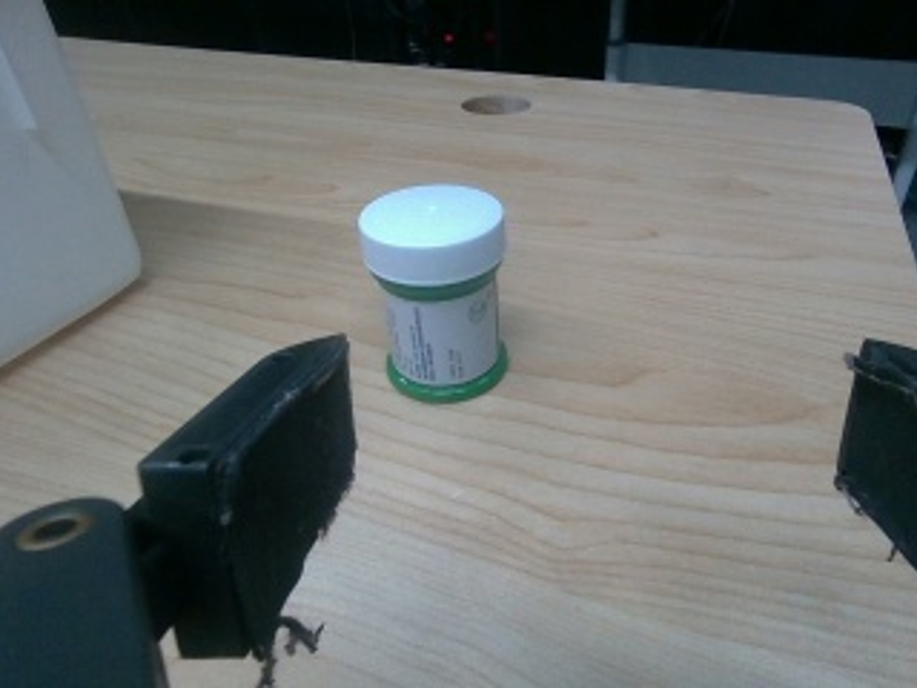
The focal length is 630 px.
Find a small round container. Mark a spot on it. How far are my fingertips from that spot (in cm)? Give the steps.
Where the fingertips would meet: pixel (584, 379), depth: about 11.2 cm
Small round container: pixel (431, 233), depth: about 16.3 cm
Ahead = object depth - fingertip depth = 16.3 - 11.2 = 5.1 cm
Right of the fingertips: about -3.6 cm
Down from the fingertips: about -3.5 cm
Total distance = sqrt(ahead^2 + right^2 + down^2) = sqrt(5.1^2 + (-3.6)^2 + (-3.5)^2) = 7.2 cm
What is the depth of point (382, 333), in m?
0.219
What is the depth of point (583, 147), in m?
0.367
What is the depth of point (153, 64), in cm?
53.8
